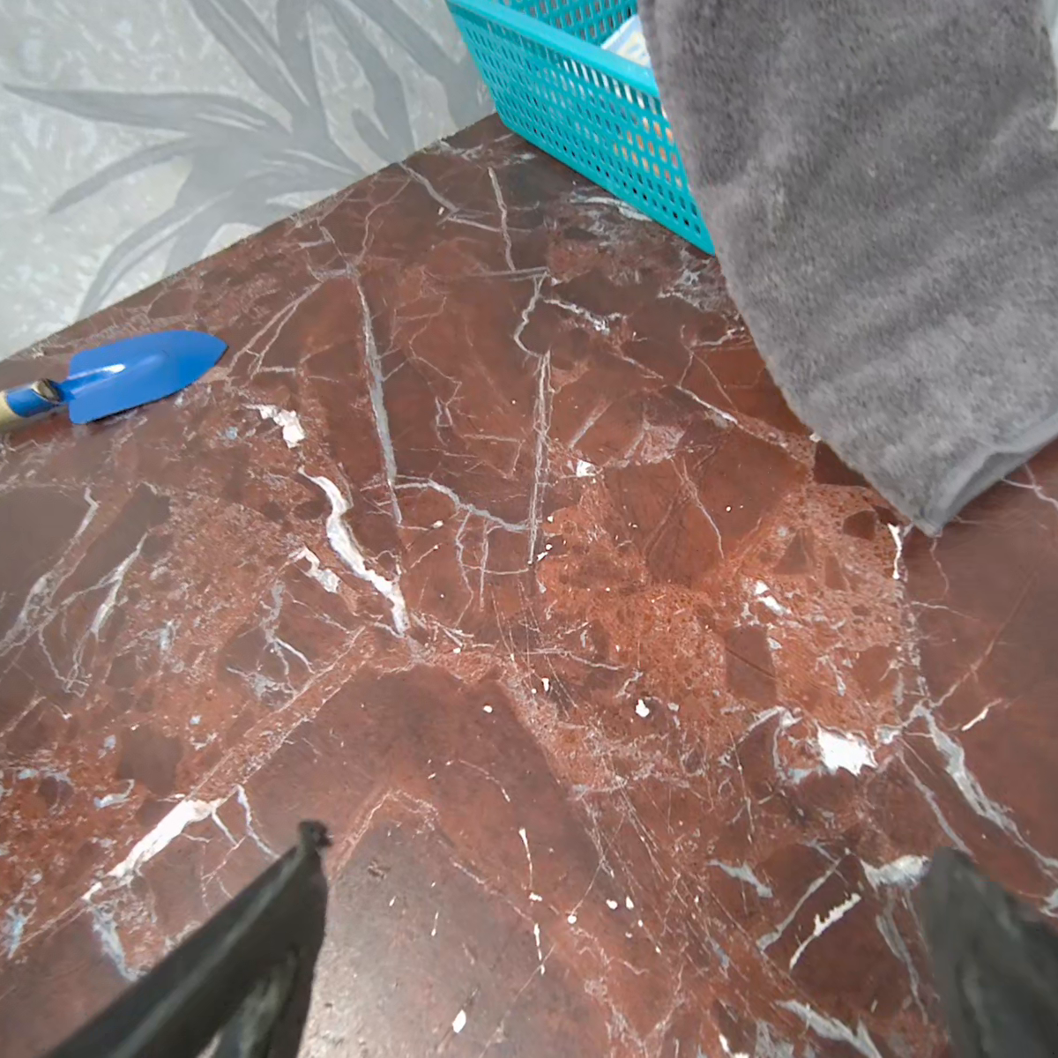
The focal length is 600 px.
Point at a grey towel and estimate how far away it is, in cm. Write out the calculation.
Pixel: (964, 280)
Edges: (736, 300), (1055, 94)
Size in pixels = √((1055 − 736)² + (300 − 94)²) = 380 px
Real size ≈ 19.2 cm
Depth = focal length × real size / size in pixels = 600 × 19.2 / 380 = 30.3 cm
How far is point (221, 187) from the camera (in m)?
0.504
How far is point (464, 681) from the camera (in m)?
0.259
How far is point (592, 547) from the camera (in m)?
0.288
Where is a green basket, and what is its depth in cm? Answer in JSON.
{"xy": [576, 97], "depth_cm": 39.0}
